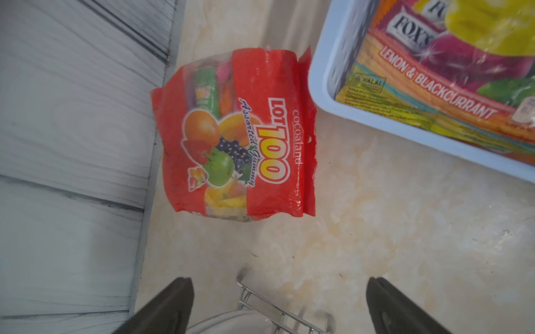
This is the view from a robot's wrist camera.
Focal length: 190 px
In the wrist camera, up or down from the end effector centerline, how far is the pale blue basket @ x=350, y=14? 0.12 meters up
What's the straight-line gap from fingertip to the red candy bag @ x=235, y=108? 0.12 meters
how much to nudge the hand left or right for the pale blue basket 0.04 meters to the right
How far is the pale blue basket from me, looking through this camera? 0.10 meters
